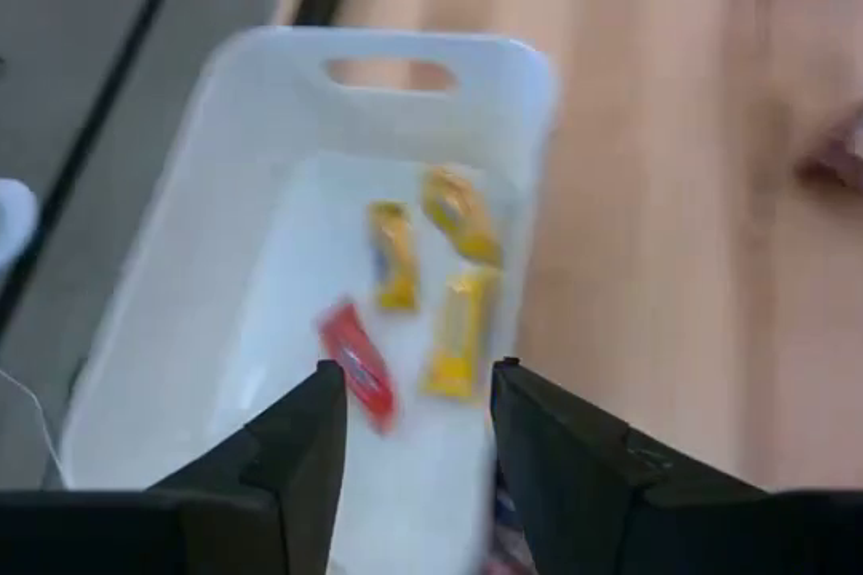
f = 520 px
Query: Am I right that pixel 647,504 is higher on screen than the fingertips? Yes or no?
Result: No
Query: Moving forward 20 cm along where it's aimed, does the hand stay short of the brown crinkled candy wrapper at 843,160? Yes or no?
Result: No
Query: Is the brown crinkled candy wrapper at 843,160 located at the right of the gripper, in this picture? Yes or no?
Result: Yes
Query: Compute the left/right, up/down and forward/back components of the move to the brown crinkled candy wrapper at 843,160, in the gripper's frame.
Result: 18.6 cm to the right, then 3.4 cm up, then 12.5 cm forward
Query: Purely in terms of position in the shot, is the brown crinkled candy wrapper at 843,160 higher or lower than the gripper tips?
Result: Higher
